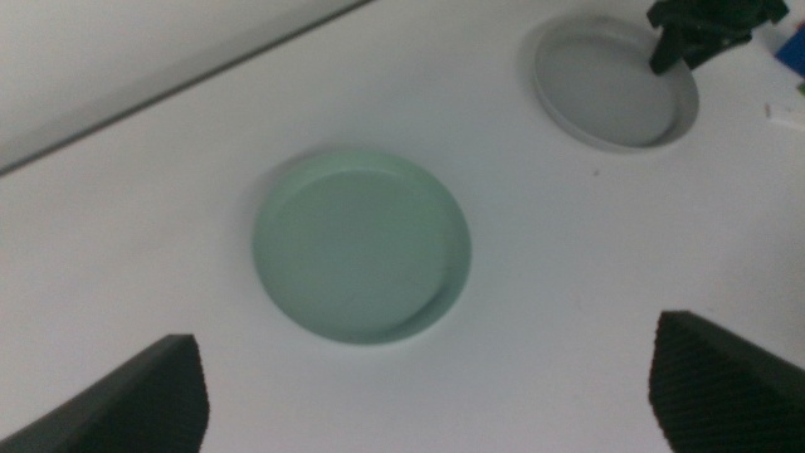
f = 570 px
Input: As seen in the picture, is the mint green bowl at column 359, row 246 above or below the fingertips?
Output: Above.
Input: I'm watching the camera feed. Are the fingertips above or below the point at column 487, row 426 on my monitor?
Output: Above.
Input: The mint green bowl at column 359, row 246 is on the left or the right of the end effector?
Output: Left.
